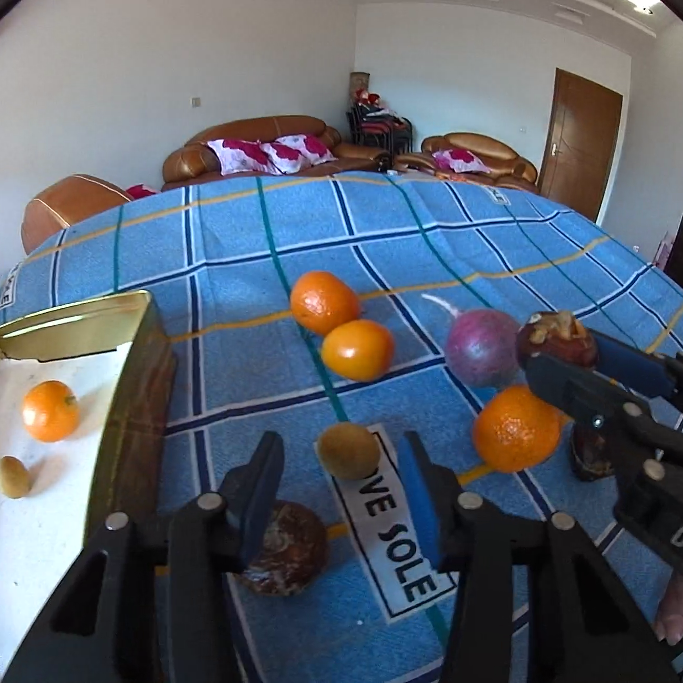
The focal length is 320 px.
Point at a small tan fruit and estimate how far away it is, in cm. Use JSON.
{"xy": [347, 449], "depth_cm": 13.6}
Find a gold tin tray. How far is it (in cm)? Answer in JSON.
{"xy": [93, 326], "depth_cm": 17.4}
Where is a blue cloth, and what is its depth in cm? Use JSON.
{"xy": [402, 238], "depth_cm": 30.5}
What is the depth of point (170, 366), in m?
0.182
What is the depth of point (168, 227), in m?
0.262
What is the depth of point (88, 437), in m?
0.143
